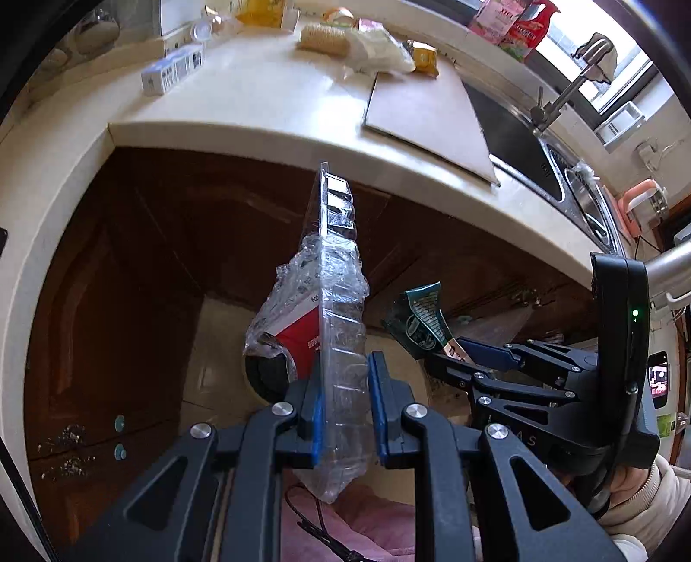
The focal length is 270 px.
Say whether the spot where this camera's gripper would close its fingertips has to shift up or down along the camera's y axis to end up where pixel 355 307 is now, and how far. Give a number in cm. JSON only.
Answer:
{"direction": "up", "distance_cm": 2.9}

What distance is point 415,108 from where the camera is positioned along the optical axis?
0.259 meters

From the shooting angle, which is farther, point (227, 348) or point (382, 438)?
point (227, 348)

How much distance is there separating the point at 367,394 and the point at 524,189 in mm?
353

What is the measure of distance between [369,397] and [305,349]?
0.125ft

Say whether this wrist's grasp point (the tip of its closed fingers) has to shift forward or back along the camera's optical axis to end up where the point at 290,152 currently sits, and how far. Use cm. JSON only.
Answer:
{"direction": "forward", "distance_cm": 9.2}

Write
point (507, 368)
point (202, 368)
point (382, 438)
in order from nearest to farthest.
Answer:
point (382, 438) → point (507, 368) → point (202, 368)

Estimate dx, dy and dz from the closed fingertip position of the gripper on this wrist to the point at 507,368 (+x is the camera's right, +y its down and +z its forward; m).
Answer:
(0.126, 0.023, 0.040)

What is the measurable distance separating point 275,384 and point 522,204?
810 mm

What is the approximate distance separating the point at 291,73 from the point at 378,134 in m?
0.153

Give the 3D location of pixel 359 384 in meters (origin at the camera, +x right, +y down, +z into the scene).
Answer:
(0.006, 0.037, 0.104)

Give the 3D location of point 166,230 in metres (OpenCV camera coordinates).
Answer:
(-0.338, -0.119, 0.416)

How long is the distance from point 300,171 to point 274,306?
0.174 meters

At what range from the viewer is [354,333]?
0.109 metres

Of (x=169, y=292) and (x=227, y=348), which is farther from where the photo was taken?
(x=227, y=348)

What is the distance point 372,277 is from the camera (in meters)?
0.501

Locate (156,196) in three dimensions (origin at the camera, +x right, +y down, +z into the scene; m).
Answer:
(-0.289, -0.149, 0.317)

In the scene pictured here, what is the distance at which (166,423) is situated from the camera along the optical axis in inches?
22.95

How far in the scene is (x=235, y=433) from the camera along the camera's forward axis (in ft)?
0.226

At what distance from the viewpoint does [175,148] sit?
0.713 feet

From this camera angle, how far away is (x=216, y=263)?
21.18 inches

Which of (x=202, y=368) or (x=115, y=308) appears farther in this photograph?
(x=202, y=368)

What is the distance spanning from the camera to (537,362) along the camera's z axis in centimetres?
15.7

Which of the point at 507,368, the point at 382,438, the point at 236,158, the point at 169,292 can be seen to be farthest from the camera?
the point at 169,292

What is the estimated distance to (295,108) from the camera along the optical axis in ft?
0.714

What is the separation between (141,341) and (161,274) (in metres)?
0.150

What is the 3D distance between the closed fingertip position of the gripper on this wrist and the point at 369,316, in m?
0.612
